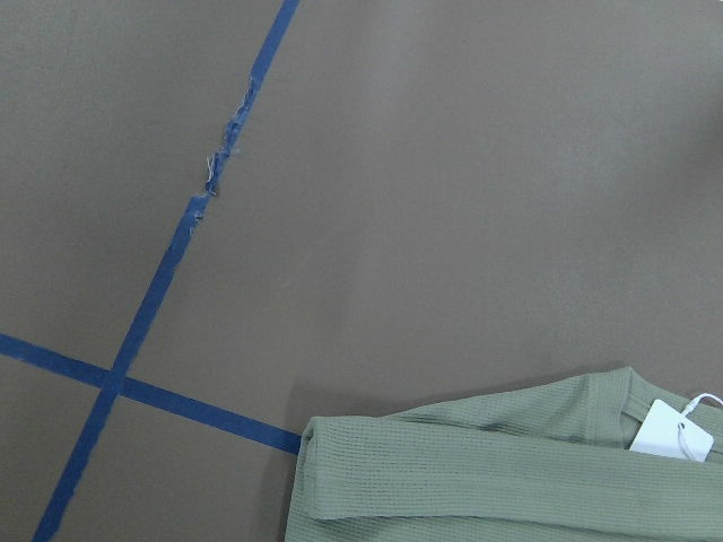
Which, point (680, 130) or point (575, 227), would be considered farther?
point (680, 130)

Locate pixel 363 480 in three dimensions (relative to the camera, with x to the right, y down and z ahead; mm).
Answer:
(1, 103, 263)

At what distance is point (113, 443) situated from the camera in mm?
269

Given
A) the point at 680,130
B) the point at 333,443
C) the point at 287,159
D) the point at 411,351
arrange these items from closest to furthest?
the point at 333,443 < the point at 411,351 < the point at 287,159 < the point at 680,130

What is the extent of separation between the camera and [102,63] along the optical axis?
0.326 metres

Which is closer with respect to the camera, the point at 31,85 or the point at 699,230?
the point at 31,85

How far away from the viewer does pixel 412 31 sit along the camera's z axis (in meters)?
0.360

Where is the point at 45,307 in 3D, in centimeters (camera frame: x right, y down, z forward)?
(-17.0, 1.8, 28.2)

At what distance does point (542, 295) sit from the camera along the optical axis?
319 mm

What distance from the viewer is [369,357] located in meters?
0.296

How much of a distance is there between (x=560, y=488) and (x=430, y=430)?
7.6cm

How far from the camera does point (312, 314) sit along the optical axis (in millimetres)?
299

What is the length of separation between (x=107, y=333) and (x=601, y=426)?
0.279 meters

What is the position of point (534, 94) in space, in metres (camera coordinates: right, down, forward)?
(0.118, -0.122, 0.357)

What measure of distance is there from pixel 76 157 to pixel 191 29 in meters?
0.111

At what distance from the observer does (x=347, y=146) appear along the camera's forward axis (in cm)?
33.1

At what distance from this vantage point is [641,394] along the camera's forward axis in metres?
0.308

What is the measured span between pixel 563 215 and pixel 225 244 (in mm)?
210

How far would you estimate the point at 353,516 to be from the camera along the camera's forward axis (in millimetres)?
258

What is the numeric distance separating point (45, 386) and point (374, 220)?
0.200 meters

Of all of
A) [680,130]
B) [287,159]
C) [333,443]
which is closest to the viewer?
[333,443]

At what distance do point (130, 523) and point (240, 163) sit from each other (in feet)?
0.669
